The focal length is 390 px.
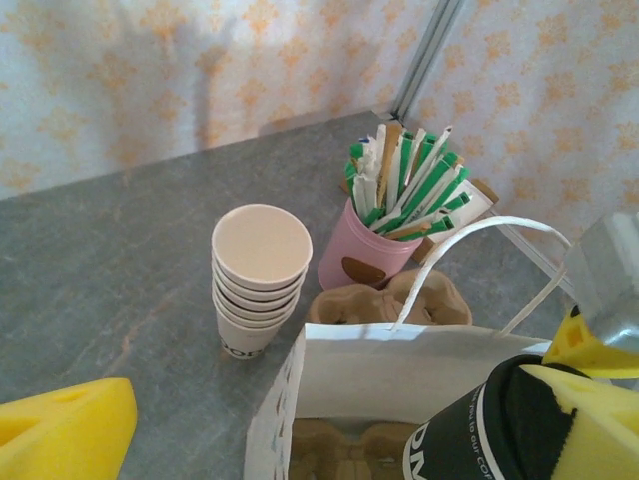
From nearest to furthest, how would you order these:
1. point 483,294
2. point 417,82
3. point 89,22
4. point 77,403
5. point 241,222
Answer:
point 77,403 → point 241,222 → point 89,22 → point 483,294 → point 417,82

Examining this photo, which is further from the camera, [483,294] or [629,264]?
[483,294]

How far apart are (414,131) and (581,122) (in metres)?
0.364

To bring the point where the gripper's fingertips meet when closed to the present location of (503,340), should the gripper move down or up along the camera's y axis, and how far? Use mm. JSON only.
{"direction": "down", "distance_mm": 33}

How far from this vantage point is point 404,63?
0.854 meters

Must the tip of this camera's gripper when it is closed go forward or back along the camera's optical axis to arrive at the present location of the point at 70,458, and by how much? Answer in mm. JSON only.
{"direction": "back", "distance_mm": 22}

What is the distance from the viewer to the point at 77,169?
1.869 ft

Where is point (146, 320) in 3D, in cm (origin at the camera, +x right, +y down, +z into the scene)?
(-20.6, 9.7, 47.8)

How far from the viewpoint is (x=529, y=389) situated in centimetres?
8.4

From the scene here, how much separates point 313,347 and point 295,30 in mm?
547

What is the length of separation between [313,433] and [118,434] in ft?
1.145

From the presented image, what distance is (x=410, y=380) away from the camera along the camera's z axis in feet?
1.076

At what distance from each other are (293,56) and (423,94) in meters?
0.381

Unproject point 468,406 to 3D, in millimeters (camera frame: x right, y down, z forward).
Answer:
(85, 91, 215)

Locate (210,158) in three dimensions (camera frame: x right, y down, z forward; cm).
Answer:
(-18.1, -14.2, 67.9)

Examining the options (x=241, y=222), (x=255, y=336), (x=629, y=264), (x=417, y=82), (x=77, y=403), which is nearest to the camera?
(x=77, y=403)

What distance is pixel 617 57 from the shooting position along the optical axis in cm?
60.4

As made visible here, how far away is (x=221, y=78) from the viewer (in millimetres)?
605

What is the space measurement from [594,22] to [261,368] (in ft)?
2.368

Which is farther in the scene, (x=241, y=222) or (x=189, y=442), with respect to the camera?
(x=189, y=442)

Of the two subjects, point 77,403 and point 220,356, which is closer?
point 77,403

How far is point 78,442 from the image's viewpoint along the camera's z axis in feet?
0.244

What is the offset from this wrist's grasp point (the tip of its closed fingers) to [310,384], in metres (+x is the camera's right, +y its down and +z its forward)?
(-0.005, 0.082, 0.226)

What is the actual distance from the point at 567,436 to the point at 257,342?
37.5 centimetres

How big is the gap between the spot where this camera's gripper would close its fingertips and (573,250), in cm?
11.2

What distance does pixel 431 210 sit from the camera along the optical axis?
0.469m

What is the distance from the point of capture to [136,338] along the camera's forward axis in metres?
0.462
